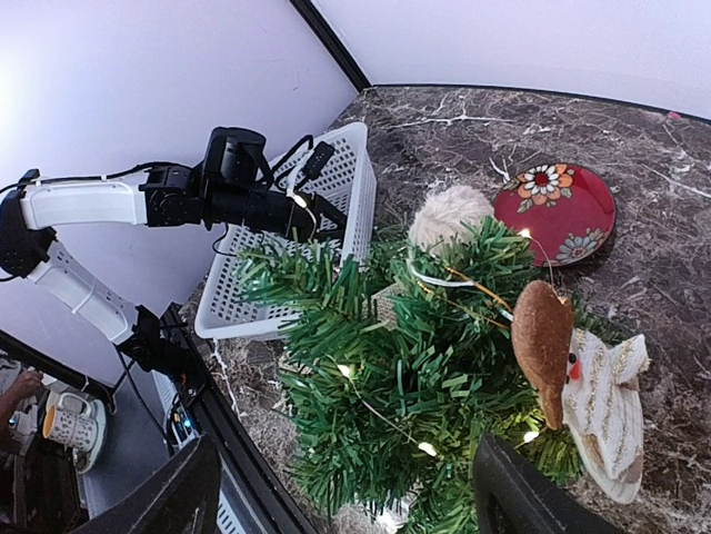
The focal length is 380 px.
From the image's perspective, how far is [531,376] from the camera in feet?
0.394

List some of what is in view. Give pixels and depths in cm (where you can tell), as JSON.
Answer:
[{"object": "brown-and-white ornament", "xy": [567, 378]}, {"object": "fuzzy beige ball", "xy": [450, 215], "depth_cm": 19.6}, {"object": "tree", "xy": [412, 378], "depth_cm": 15.9}]

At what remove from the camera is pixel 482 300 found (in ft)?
0.476

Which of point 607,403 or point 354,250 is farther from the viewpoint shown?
point 354,250

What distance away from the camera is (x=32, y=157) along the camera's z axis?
0.542 metres

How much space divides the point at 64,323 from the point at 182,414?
37.3 cm

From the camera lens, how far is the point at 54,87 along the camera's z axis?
20.63 inches

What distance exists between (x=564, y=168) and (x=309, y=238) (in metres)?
0.349

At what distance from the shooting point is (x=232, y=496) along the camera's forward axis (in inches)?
17.46

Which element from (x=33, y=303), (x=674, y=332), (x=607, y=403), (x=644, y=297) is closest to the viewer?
(x=607, y=403)

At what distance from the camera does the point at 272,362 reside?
1.795ft

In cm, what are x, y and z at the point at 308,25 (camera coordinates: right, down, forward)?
(-9.0, -58.9, 79.4)

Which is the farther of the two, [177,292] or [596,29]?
[177,292]

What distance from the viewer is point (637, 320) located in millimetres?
297

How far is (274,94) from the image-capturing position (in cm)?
81.4

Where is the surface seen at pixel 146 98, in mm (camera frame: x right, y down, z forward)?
(-403, -343, 647)

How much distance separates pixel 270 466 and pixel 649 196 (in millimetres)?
580

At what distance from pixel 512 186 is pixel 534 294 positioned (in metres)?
0.369
